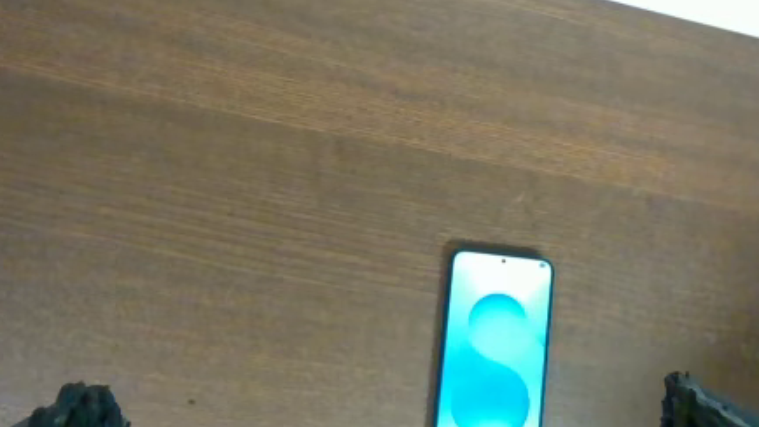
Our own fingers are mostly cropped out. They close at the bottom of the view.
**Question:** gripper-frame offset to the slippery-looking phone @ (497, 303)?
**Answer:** 0.070 m to the right, 0.161 m down, 0.262 m forward

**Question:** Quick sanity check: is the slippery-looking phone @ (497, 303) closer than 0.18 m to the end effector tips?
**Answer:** no

